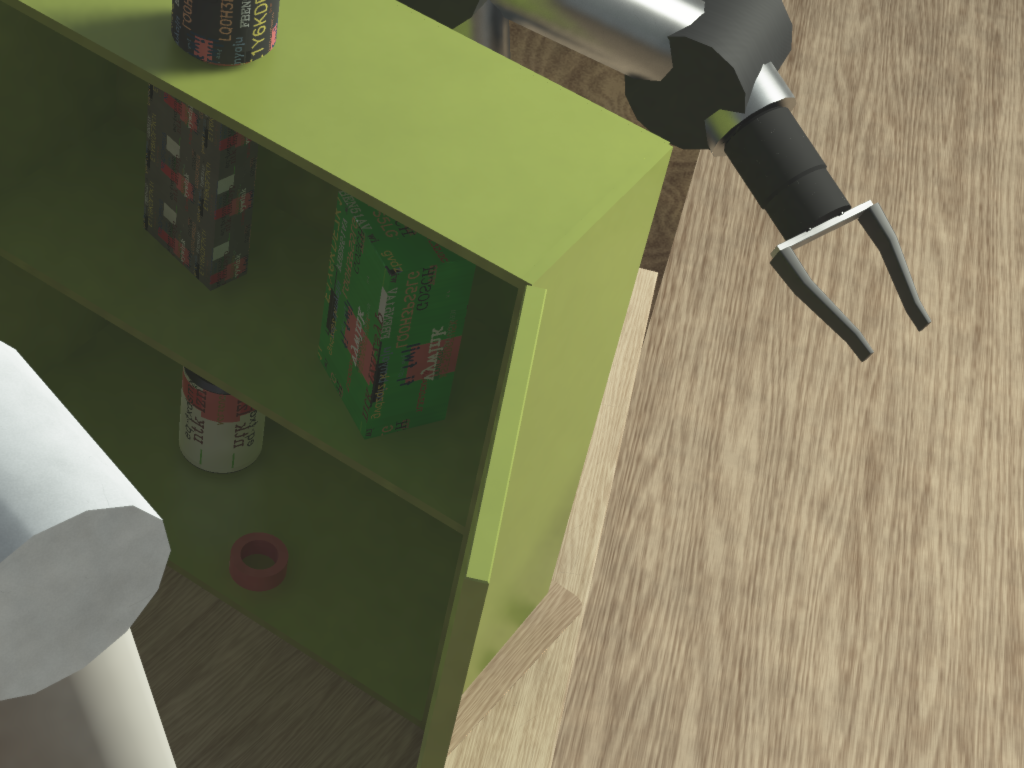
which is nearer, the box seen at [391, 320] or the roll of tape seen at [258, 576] box
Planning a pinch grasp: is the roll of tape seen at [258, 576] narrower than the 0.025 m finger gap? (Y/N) N.
